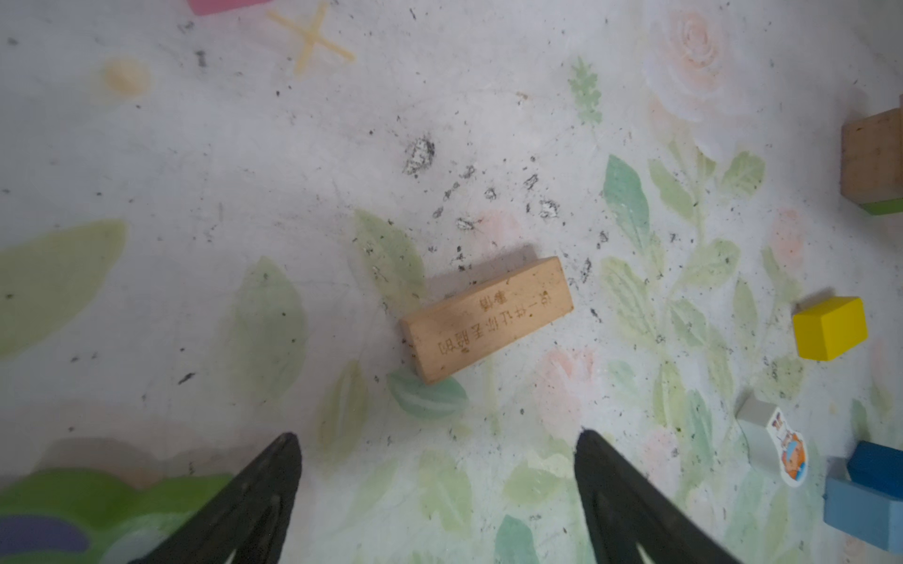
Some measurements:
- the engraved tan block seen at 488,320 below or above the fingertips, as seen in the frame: above
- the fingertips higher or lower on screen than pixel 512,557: higher
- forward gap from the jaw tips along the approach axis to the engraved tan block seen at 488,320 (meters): 0.046
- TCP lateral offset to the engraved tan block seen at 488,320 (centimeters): right: 2.1
